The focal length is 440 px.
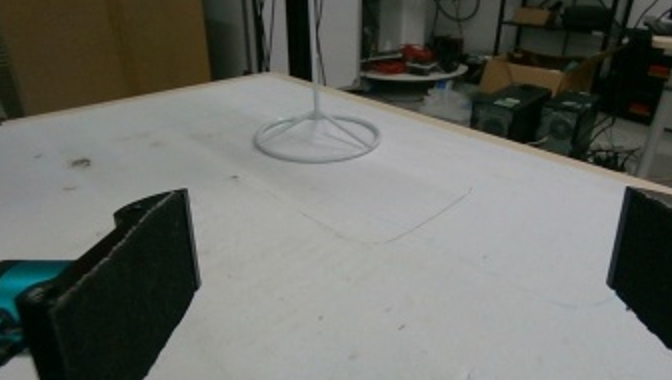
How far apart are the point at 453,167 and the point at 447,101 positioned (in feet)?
8.033

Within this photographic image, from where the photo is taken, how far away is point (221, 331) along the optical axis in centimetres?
23.5

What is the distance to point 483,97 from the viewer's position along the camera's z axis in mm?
1672

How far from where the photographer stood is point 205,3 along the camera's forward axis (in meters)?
2.237

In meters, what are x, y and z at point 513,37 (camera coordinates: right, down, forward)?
(1.307, -1.131, 3.135)

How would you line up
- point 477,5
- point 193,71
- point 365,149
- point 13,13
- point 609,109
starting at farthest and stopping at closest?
point 477,5
point 609,109
point 193,71
point 13,13
point 365,149

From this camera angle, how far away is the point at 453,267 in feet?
0.913

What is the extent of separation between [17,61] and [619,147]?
256.5cm

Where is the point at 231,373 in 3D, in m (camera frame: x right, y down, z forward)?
(-0.050, 0.088, 0.211)

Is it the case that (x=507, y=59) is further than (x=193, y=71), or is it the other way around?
(x=507, y=59)

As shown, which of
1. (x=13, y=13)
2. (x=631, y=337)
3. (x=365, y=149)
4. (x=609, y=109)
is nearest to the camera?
(x=631, y=337)

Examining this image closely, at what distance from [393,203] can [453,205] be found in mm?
49

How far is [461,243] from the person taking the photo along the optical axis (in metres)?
0.302

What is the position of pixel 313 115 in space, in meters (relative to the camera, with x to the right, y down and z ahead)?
(-0.028, -0.093, 0.538)

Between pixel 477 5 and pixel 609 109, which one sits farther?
pixel 477 5

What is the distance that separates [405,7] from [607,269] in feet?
9.862

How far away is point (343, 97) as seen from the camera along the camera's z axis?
624 millimetres

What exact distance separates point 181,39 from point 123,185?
1674mm

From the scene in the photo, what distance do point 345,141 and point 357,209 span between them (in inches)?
5.82

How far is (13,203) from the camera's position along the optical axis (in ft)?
1.183

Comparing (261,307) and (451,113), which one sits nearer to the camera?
(261,307)

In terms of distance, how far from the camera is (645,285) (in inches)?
3.05

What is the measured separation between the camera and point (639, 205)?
7.8 centimetres
